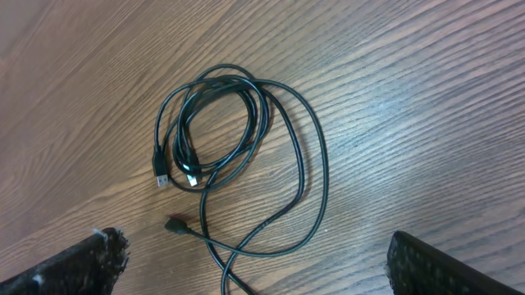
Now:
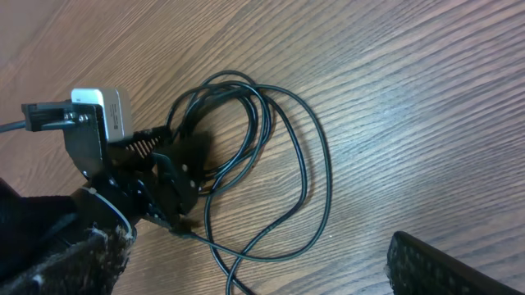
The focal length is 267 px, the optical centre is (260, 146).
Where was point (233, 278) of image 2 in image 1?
[229, 273]
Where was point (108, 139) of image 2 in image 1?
moved
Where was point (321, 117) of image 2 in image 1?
[316, 111]
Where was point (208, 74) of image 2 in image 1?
[203, 68]
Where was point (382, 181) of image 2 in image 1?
[377, 175]
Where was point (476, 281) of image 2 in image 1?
on the gripper
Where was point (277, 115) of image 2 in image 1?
[275, 109]
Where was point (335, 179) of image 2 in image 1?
[330, 173]
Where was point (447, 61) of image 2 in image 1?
[442, 53]
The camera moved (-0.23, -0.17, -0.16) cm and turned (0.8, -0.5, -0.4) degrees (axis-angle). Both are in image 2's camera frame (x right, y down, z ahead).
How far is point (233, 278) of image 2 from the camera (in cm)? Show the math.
Match in image 1: (229, 273)
Lens distortion: small
With the camera's turn undone = (229, 273) rotated by (-0.8, 0.5, 0.4) degrees = (230, 277)
Disparity in x = 230 - 233 = -3 px, too small to triangulate
Depth: about 27.9 cm
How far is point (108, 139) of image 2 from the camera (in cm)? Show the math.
Match in image 1: it moved, so can't triangulate
Depth: about 20.7 cm
